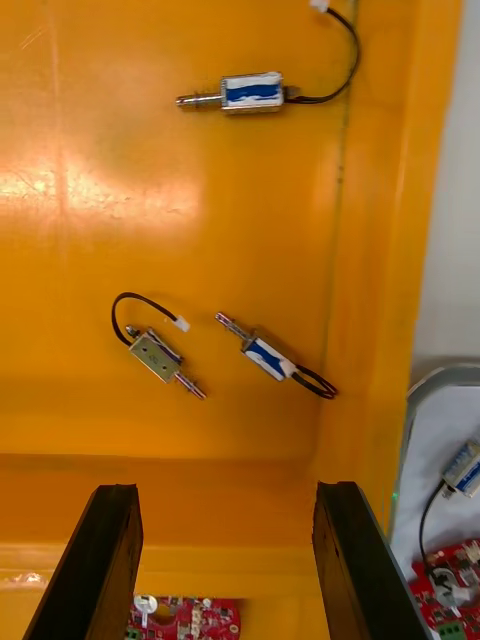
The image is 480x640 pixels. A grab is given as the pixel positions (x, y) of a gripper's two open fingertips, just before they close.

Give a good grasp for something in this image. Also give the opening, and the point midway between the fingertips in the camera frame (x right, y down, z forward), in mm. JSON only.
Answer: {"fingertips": [[140, 374], [182, 333]], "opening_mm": 36, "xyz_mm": [-41, 26, 232]}

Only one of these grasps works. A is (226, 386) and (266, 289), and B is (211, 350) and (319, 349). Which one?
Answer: A

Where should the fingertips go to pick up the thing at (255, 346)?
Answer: [[231, 364], [277, 316]]

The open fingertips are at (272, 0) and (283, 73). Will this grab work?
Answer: No

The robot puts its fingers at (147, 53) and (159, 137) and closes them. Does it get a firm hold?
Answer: No

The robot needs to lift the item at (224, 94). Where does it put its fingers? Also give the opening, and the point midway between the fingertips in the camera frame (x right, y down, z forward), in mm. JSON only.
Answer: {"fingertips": [[235, 58], [241, 138]], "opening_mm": 39, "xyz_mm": [4, -110, 203]}

